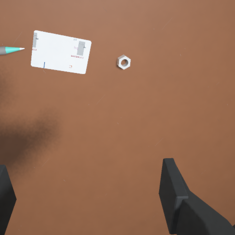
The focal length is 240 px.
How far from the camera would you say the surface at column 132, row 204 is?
Its depth is about 0.585 meters.
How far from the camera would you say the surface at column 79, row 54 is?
Its depth is about 0.382 meters.
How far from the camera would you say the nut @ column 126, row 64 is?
Its depth is about 0.405 meters.
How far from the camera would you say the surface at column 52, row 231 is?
Its depth is about 0.559 meters.
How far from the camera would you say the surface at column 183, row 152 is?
Its depth is about 0.547 meters.
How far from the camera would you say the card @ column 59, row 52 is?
Its depth is about 0.372 meters.
